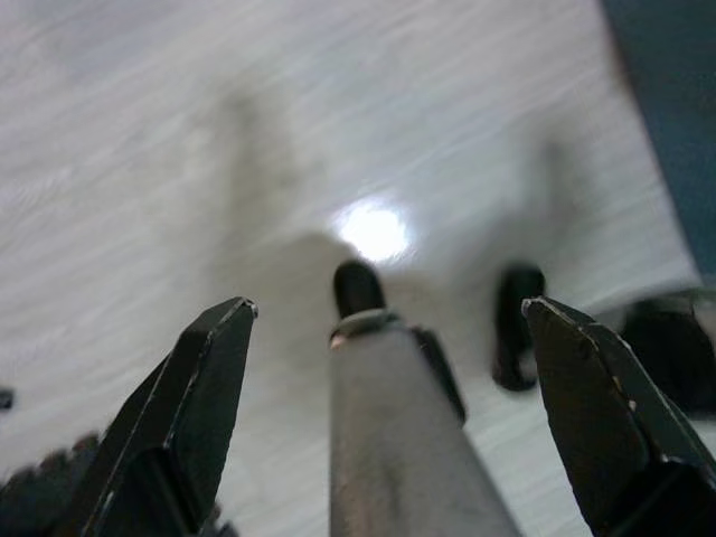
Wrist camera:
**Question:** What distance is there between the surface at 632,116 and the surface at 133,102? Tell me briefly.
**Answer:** I get 0.694 m.

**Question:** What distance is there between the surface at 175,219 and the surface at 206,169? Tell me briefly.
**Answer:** I get 0.081 m.

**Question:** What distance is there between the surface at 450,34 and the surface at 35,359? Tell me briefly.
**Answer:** I get 0.732 m.

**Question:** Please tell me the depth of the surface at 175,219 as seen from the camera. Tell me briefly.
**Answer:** The surface at 175,219 sits about 0.626 m away.

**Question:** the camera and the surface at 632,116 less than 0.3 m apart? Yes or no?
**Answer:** No.

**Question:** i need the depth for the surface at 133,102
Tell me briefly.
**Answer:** The surface at 133,102 sits about 0.622 m away.

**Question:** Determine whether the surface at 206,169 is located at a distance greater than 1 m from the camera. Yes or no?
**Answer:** No.

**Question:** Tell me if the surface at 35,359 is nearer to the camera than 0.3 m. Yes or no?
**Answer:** No.

